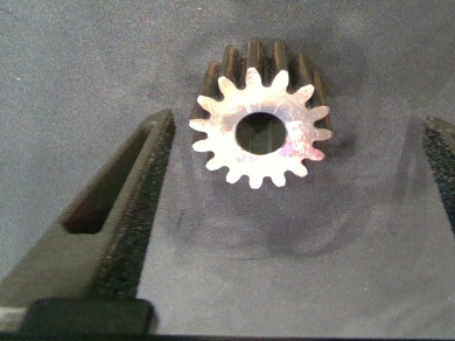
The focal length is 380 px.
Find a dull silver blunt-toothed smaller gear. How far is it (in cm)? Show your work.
Pixel: (247, 90)
Edges: (190, 121), (327, 106)
Size in pixels = √((327 − 190)² + (121 − 106)²) = 138 px
Physical size ≈ 3.8 cm
Depth = focal length × physical size / size in pixels = 380 × 3.8 / 138 = 10.5 cm
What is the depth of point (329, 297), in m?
0.196
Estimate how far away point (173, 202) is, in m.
0.158
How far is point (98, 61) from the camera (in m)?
0.123
